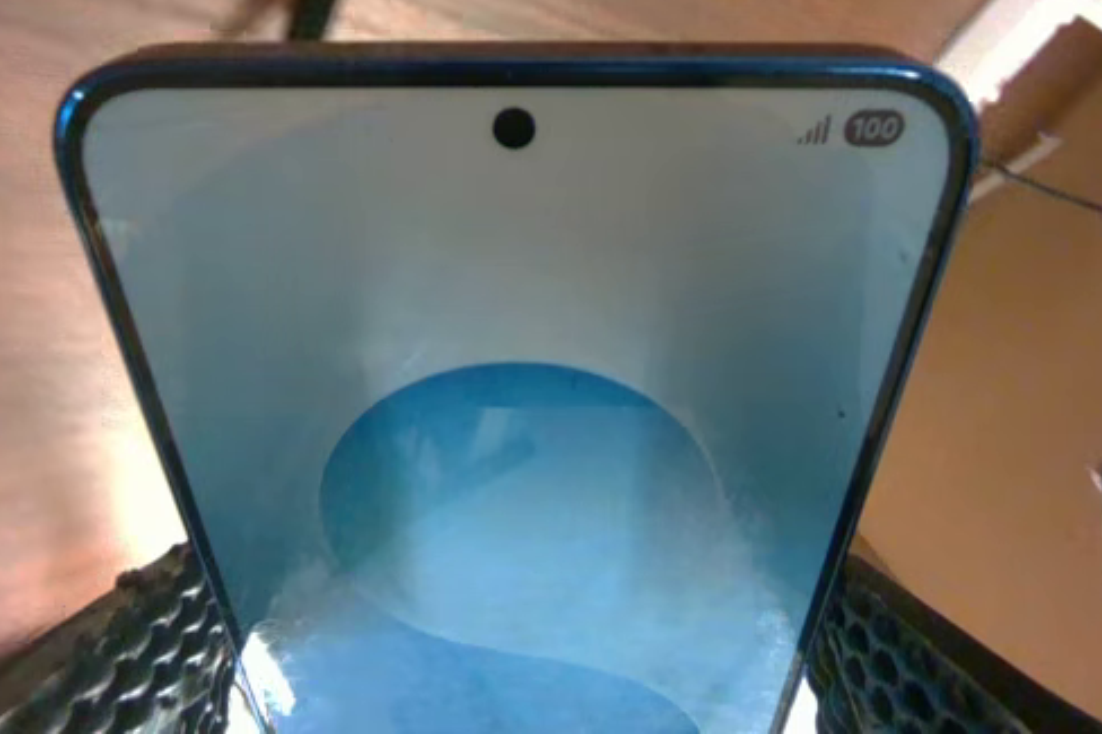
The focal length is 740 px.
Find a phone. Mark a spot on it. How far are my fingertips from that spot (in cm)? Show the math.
Where the fingertips would meet: at (529, 588), depth ≈ 9.5 cm
Phone: at (518, 281), depth ≈ 6.5 cm
Forward = object depth - fingertip depth = 6.5 - 9.5 = -3.0 cm
Right of the fingertips ≈ -0.1 cm
Down from the fingertips ≈ -3.8 cm
Total distance = sqrt(forward^2 + right^2 + down^2) = sqrt((-3.0)^2 + (-0.1)^2 + (-3.8)^2) = 4.8 cm
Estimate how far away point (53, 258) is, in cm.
19.1
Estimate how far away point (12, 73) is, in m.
0.152
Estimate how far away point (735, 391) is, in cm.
7.1
